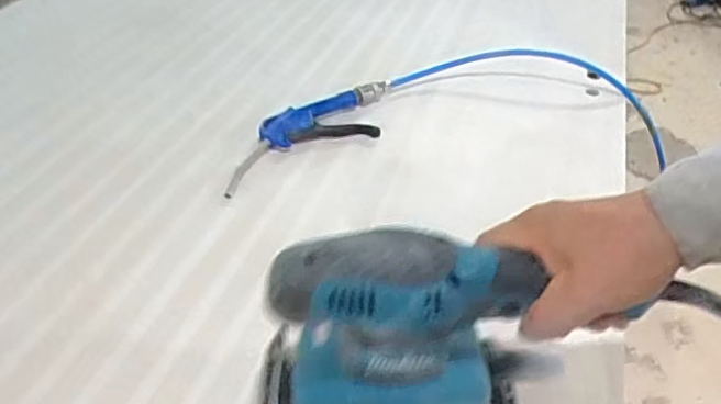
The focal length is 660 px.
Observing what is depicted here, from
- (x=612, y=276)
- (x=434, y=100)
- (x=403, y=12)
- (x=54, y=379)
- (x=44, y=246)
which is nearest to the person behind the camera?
(x=612, y=276)

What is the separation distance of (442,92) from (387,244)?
1.665 feet

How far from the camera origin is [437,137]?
803 mm

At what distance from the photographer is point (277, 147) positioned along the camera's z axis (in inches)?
29.42

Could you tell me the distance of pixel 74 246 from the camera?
24.73 inches

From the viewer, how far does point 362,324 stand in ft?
1.273

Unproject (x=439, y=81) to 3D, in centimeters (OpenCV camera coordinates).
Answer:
(10.6, -16.2, 88.1)

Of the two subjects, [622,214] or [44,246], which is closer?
[622,214]

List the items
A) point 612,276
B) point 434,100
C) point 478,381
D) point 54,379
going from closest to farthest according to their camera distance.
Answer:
point 612,276 < point 478,381 < point 54,379 < point 434,100

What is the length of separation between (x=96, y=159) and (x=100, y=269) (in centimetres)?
18.1

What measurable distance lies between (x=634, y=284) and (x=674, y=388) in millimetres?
1244

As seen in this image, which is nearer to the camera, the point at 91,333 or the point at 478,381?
the point at 478,381

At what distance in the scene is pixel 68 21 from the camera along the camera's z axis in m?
1.431

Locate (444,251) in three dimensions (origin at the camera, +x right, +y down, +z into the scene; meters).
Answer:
(0.051, 0.031, 0.400)

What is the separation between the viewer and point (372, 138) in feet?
2.557

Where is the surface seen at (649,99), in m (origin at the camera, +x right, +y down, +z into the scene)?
(1.196, -0.426, 2.717)

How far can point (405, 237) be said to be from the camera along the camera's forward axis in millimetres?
406

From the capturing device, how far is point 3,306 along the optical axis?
1.889 ft

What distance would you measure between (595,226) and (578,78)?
24.16 inches

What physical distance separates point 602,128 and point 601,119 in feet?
0.082

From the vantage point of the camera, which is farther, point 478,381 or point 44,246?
point 44,246

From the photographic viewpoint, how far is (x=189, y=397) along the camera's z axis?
19.49 inches

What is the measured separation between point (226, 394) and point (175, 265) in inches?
6.09
